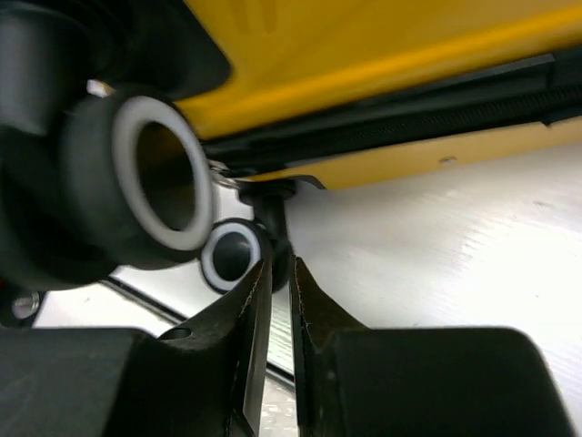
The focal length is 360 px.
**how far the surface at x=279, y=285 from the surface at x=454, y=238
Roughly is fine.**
Best guess: 13 cm.

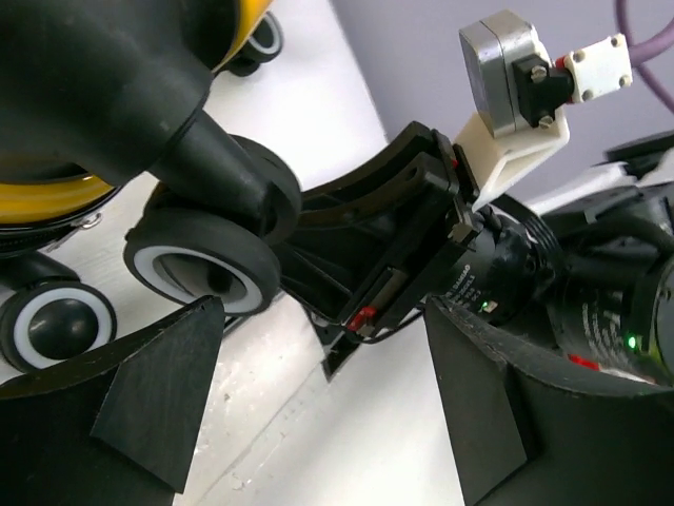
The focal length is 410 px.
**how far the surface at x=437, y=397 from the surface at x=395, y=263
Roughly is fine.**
Best guess: 50 cm.

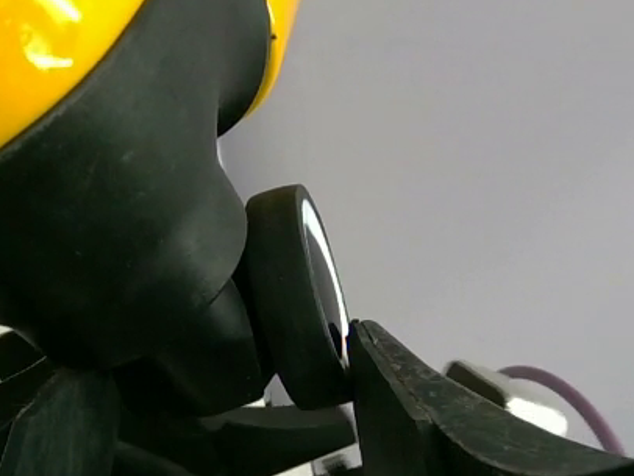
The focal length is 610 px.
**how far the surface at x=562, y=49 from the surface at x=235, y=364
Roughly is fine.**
Best guess: 50 cm.

